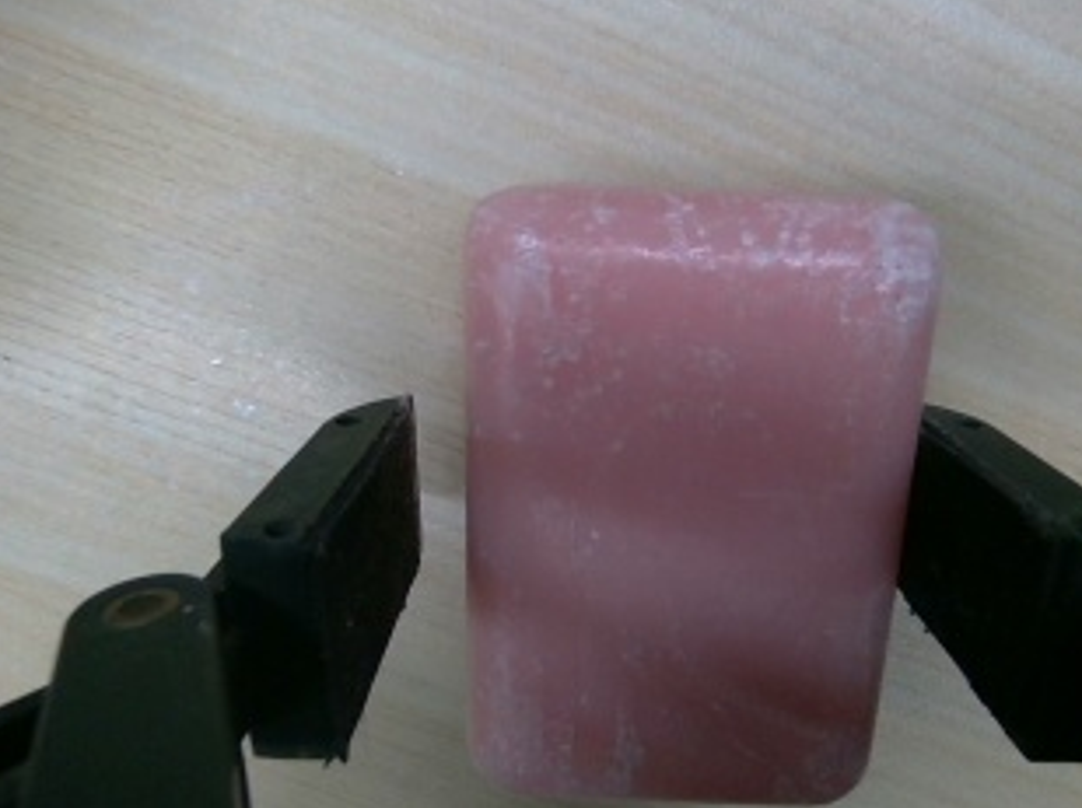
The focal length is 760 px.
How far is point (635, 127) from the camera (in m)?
0.11
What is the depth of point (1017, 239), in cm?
10.8
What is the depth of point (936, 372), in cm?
11.2
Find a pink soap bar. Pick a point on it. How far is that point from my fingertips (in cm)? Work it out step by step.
Where the fingertips would meet: at (643, 446), depth ~ 11.2 cm
Pink soap bar: at (702, 323), depth ~ 7.2 cm
Ahead = object depth - fingertip depth = 7.2 - 11.2 = -4.0 cm
Right of the fingertips ~ 0.2 cm
Down from the fingertips ~ -1.4 cm
Straight-line distance = sqrt(ahead**2 + right**2 + down**2) = sqrt((-4.0)**2 + 0.2**2 + (-1.4)**2) = 4.2 cm
